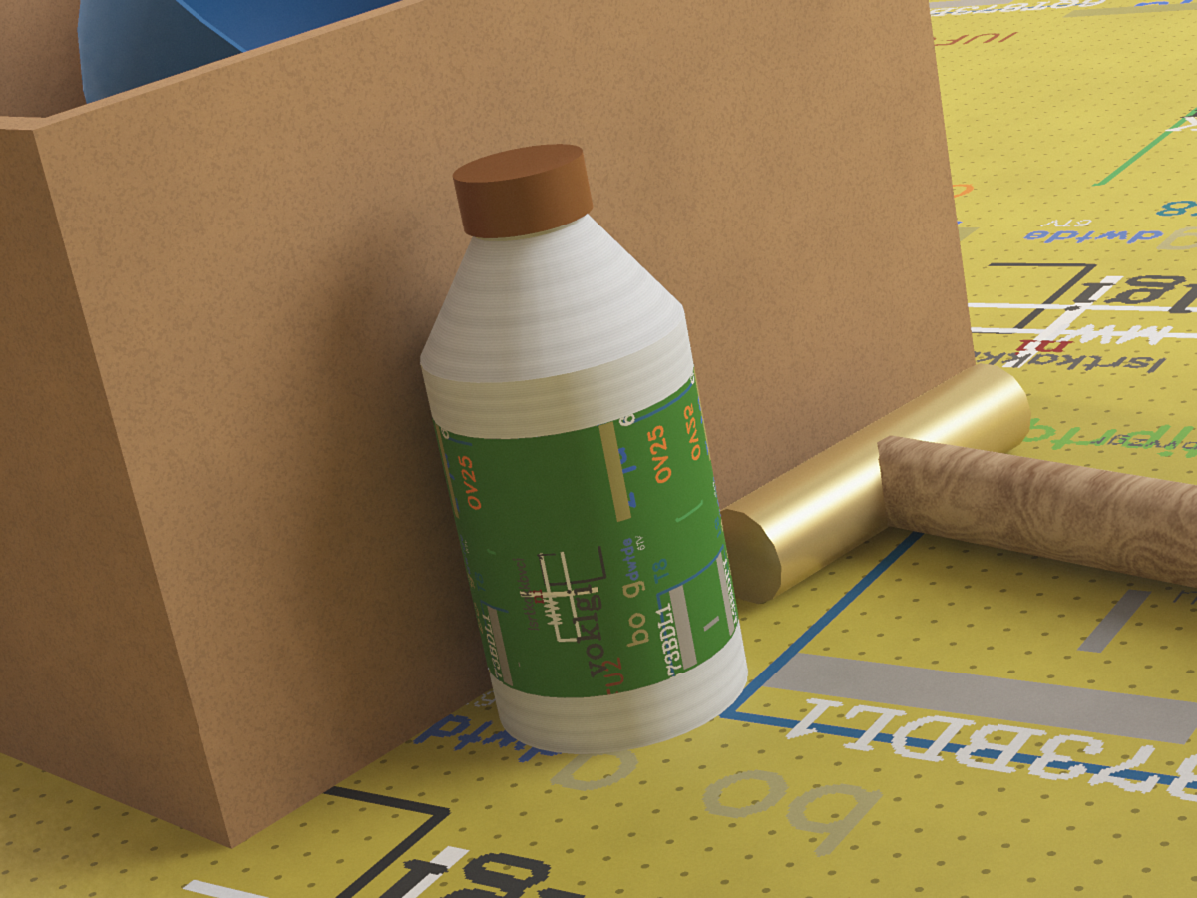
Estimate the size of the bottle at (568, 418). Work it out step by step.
Actual size ≈ 14.2 cm
Edge pixels: (514, 148), (634, 748)
Size in pixels = √((634 − 514)² + (748 − 148)²) = 612 px
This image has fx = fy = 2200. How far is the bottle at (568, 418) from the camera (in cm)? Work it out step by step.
Distance = focal length × actual size / size in pixels = 2200 × 14.2 / 612 = 51.0 cm
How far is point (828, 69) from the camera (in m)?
0.623
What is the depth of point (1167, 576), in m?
0.533
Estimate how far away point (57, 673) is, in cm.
53.4
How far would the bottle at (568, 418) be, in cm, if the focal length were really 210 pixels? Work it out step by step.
Distance = focal length × actual size / size in pixels = 210 × 14.2 / 612 = 4.9 cm
